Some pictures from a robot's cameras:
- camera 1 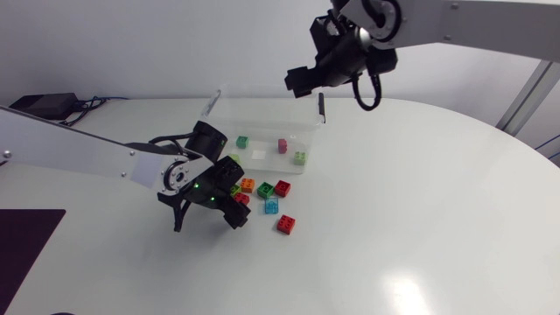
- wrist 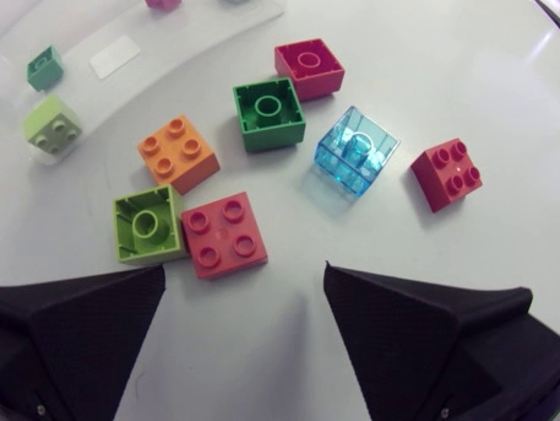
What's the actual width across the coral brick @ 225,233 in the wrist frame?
roughly 1.2 inches

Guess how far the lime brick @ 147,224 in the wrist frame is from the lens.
That's 5.1 inches.

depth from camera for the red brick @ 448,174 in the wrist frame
Somewhere near 4.6 inches.

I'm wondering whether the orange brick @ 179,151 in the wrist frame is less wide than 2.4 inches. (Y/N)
Y.

